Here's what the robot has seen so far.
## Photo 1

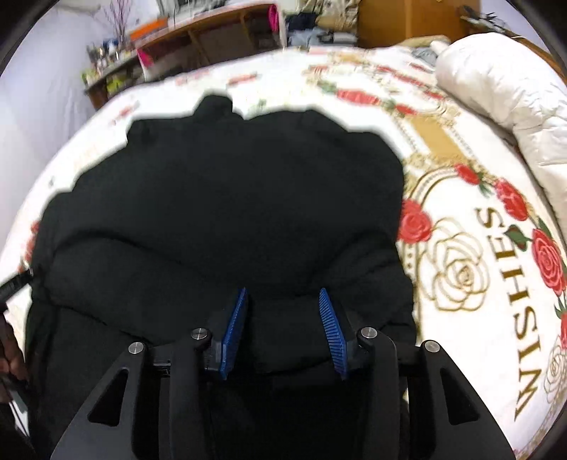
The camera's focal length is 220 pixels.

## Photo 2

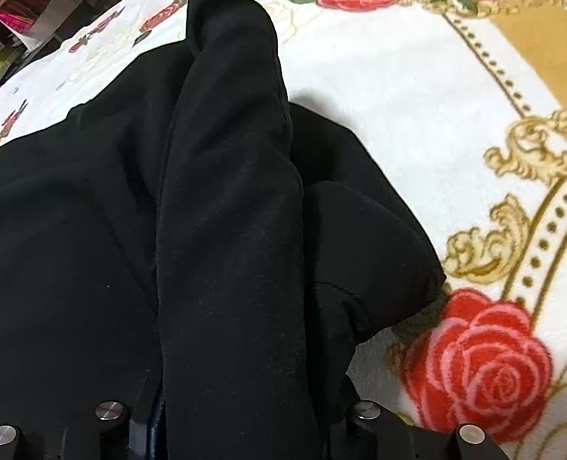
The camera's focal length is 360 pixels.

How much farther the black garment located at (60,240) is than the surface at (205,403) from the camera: 87 millimetres.
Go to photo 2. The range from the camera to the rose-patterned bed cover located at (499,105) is 167 millimetres.
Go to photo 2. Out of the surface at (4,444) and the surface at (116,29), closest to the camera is the surface at (4,444).
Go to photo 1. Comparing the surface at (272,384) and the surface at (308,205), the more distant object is the surface at (308,205).
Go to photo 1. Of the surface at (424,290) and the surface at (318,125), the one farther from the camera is the surface at (318,125).
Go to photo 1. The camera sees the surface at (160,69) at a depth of 875 millimetres.
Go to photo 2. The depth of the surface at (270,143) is 118 millimetres.
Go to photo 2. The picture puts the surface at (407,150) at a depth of 178 millimetres.
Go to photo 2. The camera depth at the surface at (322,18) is 267 millimetres.
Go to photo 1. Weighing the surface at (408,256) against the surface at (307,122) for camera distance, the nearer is the surface at (408,256).
